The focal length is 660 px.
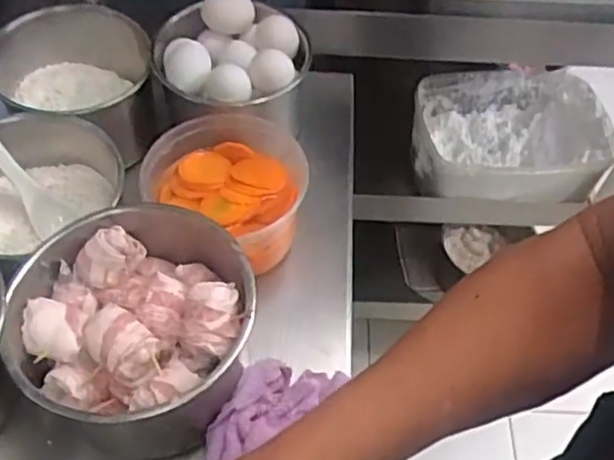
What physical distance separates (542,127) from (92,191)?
2.537 feet

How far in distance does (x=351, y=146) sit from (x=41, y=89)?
0.332 metres

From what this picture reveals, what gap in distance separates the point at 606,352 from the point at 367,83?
0.749 metres

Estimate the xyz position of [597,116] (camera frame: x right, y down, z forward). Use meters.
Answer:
(0.464, -0.181, 1.060)

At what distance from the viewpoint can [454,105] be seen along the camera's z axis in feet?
3.614

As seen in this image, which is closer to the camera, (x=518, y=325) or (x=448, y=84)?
(x=518, y=325)

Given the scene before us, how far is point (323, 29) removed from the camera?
0.770m

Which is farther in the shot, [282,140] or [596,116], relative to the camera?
[596,116]

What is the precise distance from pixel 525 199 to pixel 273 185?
531mm

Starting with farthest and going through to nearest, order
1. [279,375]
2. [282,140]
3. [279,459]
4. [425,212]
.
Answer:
[425,212] > [282,140] > [279,375] > [279,459]

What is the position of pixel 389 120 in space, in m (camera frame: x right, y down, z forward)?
(0.143, -0.187, 1.145)

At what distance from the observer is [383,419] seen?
0.377m

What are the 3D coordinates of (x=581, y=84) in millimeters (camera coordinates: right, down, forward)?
(435, -231, 1053)

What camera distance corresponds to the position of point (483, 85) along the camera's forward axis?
1082mm

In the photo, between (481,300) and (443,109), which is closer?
(481,300)

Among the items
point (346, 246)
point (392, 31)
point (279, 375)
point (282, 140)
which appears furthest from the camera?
point (392, 31)

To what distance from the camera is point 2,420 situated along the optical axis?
541 millimetres

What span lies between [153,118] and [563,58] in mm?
482

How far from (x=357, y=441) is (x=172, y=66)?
411 millimetres

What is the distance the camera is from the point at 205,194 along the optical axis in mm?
616

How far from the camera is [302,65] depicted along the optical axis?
26.48 inches

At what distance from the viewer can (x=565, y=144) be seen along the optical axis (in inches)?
43.00

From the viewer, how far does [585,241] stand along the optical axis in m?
0.378
